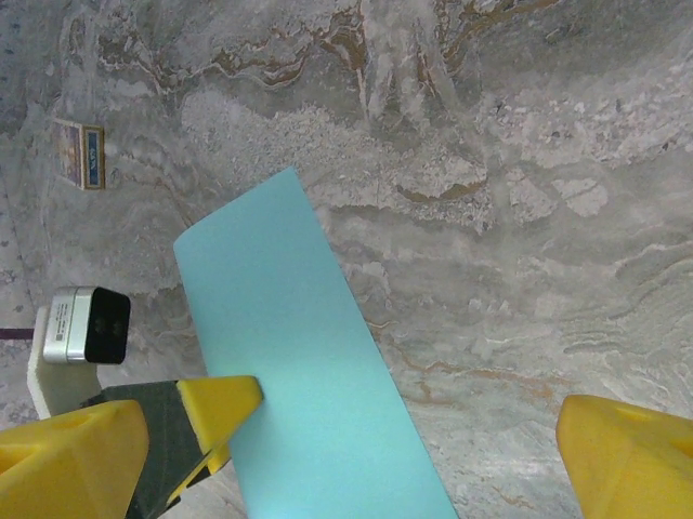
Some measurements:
how far forward must the claw go to be level with the paper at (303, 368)
No need to be exact. Don't use digits.
Answer:
Eleven centimetres
how far forward must the claw go to be level with the card
No need to be exact. Don't use digits.
Answer:
Thirty-two centimetres
The card, left of the hand or right of it?
Answer:
Left
is the paper on the gripper's right side
Return a boolean.
Answer:
False
